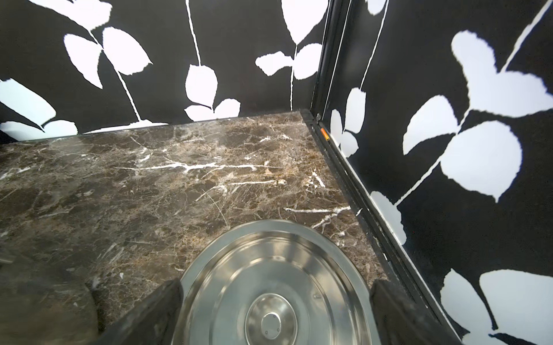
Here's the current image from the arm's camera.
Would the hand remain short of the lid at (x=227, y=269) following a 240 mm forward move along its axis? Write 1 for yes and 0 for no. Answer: 0
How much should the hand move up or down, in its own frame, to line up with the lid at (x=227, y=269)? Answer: 140 mm down
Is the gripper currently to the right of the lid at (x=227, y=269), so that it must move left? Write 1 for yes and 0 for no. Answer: 1
